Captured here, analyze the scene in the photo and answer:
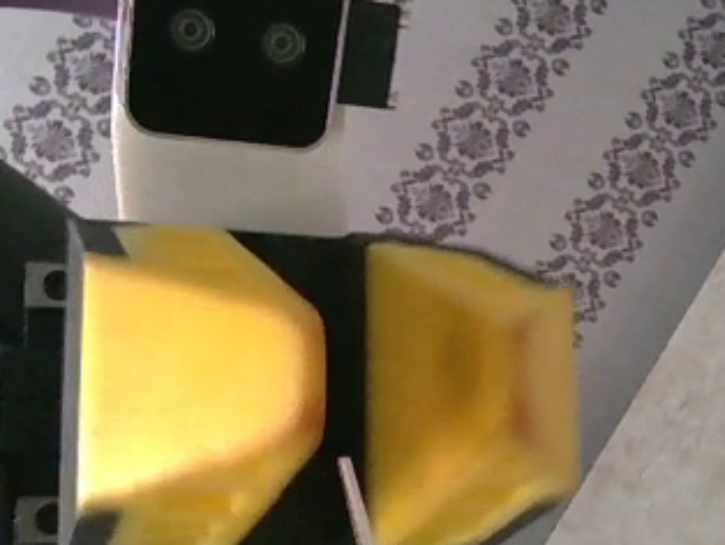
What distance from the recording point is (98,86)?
0.68 meters

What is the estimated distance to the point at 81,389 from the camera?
114 mm

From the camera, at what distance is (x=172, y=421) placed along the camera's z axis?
4.28 inches

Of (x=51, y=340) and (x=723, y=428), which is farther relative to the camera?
(x=723, y=428)

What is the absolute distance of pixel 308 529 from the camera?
173mm

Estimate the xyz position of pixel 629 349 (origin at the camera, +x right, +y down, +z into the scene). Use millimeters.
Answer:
(223, 65, 750)

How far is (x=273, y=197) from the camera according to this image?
0.624 ft

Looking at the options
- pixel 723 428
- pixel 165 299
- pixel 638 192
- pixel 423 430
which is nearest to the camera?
pixel 165 299

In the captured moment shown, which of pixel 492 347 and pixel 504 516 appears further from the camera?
pixel 504 516

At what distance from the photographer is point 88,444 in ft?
0.37

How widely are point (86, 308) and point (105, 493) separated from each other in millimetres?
23

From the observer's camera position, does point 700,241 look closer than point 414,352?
No

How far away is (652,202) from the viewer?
75.4 centimetres

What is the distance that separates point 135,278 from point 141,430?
19mm

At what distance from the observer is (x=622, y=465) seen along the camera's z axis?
25.17 inches

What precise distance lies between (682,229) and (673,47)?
15.1cm

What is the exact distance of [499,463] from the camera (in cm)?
11.5

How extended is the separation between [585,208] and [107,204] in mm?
377

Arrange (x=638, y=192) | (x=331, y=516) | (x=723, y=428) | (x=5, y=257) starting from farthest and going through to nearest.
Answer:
(x=638, y=192), (x=723, y=428), (x=5, y=257), (x=331, y=516)

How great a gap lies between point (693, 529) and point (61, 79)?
0.53 metres

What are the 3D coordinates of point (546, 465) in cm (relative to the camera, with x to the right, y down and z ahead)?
(2.4, 2.6, 11.9)

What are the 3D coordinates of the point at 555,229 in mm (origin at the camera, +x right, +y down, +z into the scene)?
(158, -34, 744)
